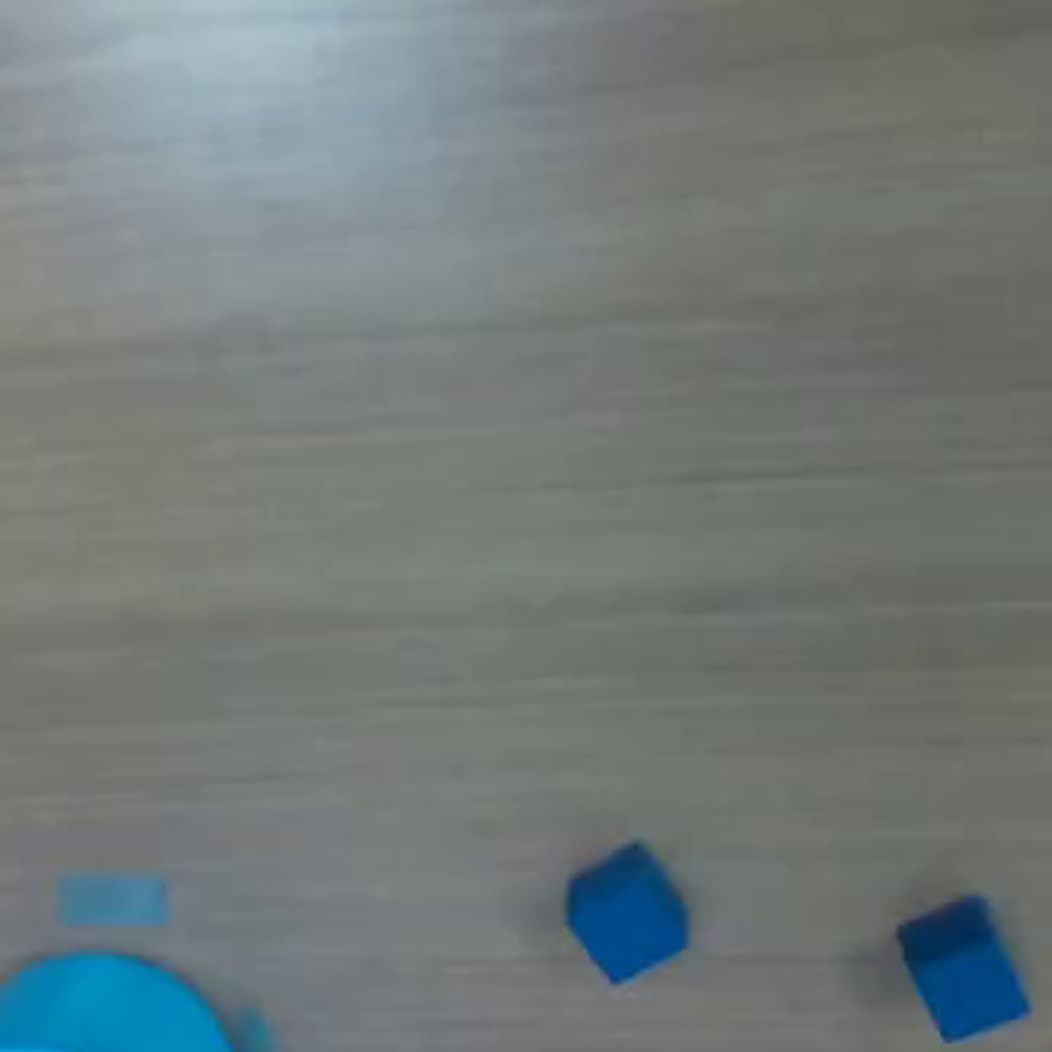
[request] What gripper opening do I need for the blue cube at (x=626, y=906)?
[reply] 0.030 m
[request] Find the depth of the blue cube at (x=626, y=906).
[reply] 0.496 m
